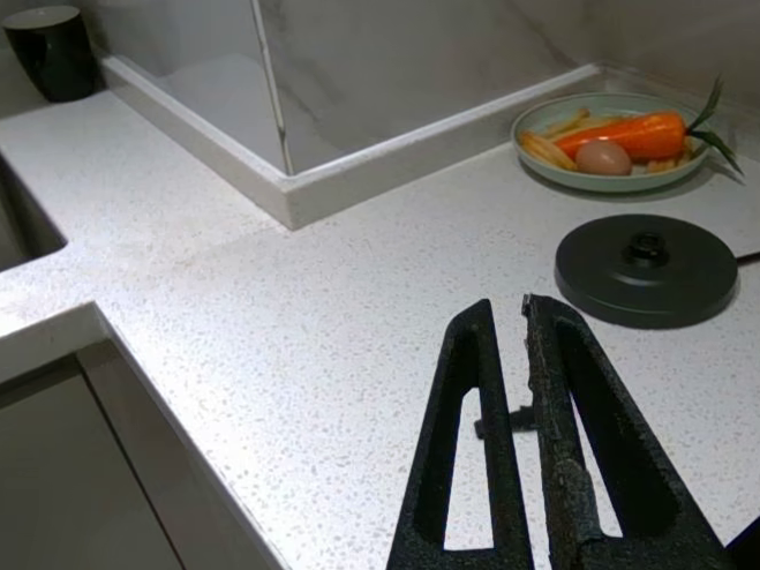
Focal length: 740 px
The small black cup located at (42, 29) is roughly 8.9 centimeters across.
The small black cup located at (42, 29) appears at a camera distance of 89.5 centimeters.
